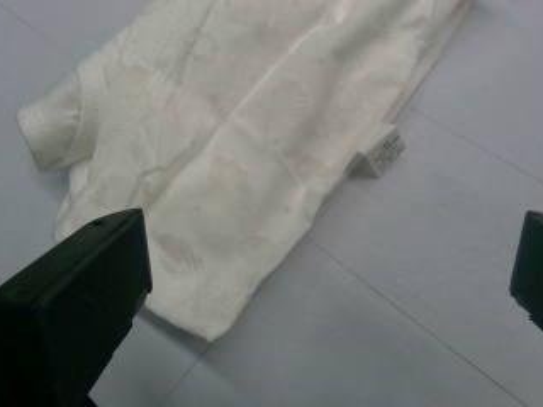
Query: What is the Euclidean distance between the spot at 474,180 and the cloth at pixel 250,144? [centimeters]
Result: About 10.9 cm apart.
Query: Which is nearer to the camera, would you say: the cloth at pixel 250,144 or the spot at 73,309?
Result: the spot at 73,309
Query: In this picture, how far from the camera is the spot at 243,178? [centimeters]
Result: Roughly 16.3 cm from the viewpoint.
Query: please estimate depth for the spot at 535,334
[centimeters]
Result: 14.3 cm, roughly.
Query: From this vantage point, how far off is the spot at 515,387? [centimeters]
Result: Looks like 13.6 cm.
